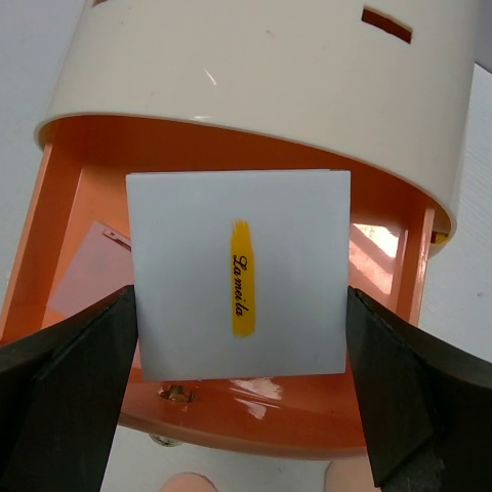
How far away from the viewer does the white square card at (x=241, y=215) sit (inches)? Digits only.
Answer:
5.3
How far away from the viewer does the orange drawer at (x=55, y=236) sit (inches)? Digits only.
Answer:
8.4
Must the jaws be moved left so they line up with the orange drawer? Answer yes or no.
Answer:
Yes.
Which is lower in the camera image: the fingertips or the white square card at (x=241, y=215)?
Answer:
The fingertips.
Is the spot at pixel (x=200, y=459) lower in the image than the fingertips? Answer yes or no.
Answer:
Yes.
